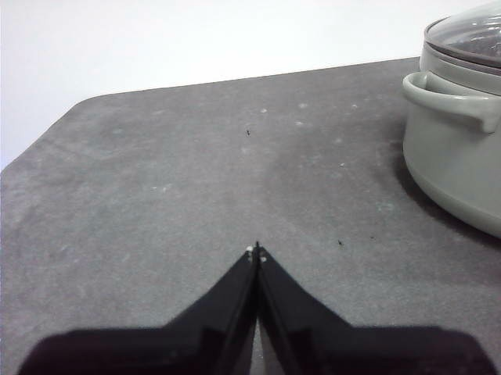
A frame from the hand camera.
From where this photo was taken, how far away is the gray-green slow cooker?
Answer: 268 mm
